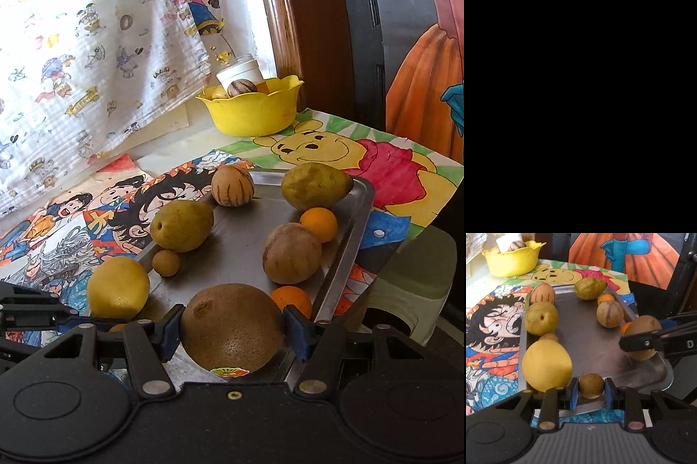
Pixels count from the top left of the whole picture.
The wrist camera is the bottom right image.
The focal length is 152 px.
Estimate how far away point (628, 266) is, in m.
0.71
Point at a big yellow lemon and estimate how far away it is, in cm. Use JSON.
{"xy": [546, 364], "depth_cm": 14.3}
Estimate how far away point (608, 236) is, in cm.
61.0
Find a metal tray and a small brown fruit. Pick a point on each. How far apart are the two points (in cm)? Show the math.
Metal tray: pixel (590, 346), depth ~ 22.9 cm
Small brown fruit: pixel (591, 388), depth ~ 14.5 cm
Offset in the image plane ~ 4.1 cm
Depth offset = 22.9 - 14.5 = 8.4 cm
Distance = sqrt(offset in the image plane**2 + depth offset**2) = sqrt(4.1**2 + 8.4**2) = 9.3 cm
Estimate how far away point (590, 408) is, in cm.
14.5
